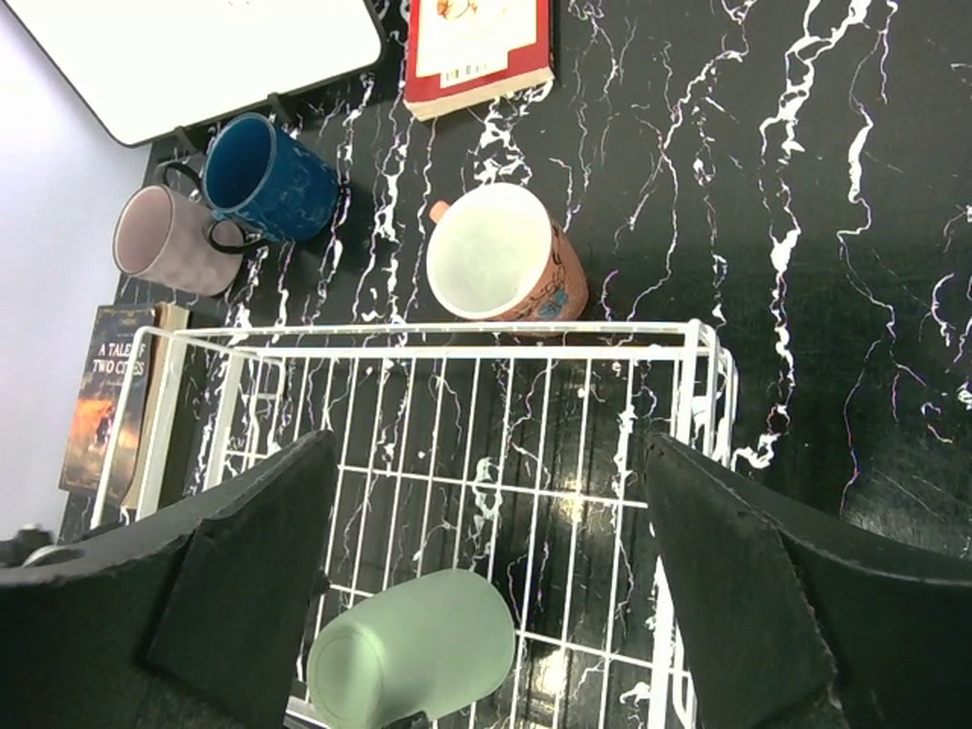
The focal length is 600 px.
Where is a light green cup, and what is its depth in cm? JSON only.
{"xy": [427, 646], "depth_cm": 29.4}
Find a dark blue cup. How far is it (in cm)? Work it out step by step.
Position in the image: (265, 183)
Edges: (212, 146), (322, 227)
Size in pixels = √((322 - 212)² + (227 - 146)²) = 137 px
Real size ≈ 11.5 cm
Depth = focal length · real size / size in pixels = 600 · 11.5 / 137 = 50.4 cm
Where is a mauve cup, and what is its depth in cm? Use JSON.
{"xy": [163, 249], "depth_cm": 52.6}
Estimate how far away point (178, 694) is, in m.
0.077
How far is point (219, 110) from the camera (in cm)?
62.4
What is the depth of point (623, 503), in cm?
37.8
